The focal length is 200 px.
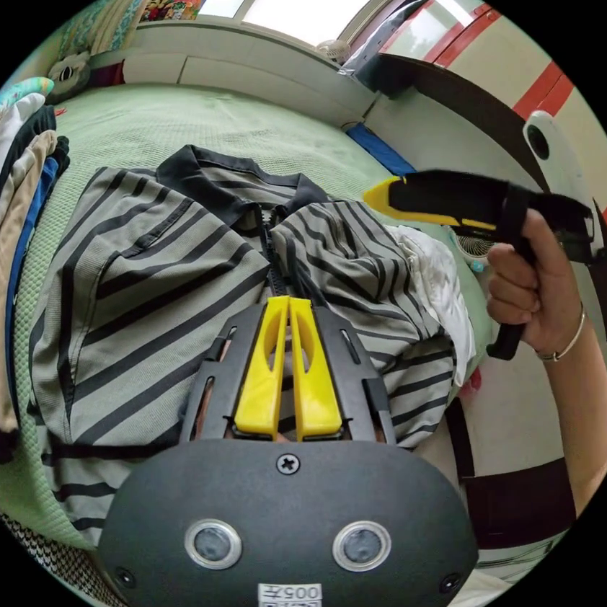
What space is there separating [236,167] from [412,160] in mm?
1443

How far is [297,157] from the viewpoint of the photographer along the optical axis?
48.1cm

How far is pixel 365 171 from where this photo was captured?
75.3 centimetres

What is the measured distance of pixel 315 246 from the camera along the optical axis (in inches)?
11.29

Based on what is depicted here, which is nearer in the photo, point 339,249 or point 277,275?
point 277,275

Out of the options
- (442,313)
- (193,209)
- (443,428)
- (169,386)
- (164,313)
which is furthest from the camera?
(443,428)

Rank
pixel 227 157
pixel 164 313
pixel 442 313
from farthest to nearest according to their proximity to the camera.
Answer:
pixel 442 313 → pixel 227 157 → pixel 164 313

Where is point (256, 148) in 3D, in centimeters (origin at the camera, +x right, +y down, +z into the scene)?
(-11.3, -39.4, 41.7)

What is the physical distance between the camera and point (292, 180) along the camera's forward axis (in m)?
0.378

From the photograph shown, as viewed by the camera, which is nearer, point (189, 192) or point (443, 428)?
point (189, 192)

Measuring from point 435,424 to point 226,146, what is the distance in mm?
678

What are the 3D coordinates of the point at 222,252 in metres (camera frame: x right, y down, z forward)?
(-0.095, -0.061, 0.223)

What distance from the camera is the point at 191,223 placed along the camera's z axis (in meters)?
0.215

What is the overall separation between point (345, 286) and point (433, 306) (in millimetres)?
230

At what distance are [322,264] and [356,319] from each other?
3.47 inches

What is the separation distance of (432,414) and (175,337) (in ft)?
1.215

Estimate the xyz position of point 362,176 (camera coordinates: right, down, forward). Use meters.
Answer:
(0.231, -0.483, 0.672)

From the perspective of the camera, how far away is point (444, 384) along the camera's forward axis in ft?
0.944

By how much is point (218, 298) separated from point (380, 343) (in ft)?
0.628

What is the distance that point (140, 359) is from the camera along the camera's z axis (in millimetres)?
138

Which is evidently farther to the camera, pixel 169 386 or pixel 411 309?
pixel 411 309

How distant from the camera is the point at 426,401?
26.8cm

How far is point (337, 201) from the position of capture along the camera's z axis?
406mm
